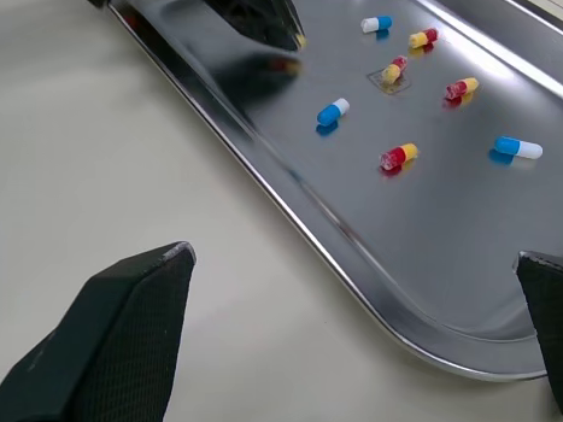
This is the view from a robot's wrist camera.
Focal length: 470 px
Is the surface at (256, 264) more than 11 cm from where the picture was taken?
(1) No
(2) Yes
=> (2)
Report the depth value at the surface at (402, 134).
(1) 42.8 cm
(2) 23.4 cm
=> (2)
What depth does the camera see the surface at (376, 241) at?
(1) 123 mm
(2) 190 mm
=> (2)
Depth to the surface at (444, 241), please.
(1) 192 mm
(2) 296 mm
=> (1)
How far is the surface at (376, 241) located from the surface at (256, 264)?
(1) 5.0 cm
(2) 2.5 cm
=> (1)
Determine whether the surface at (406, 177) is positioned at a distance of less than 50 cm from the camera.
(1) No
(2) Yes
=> (2)
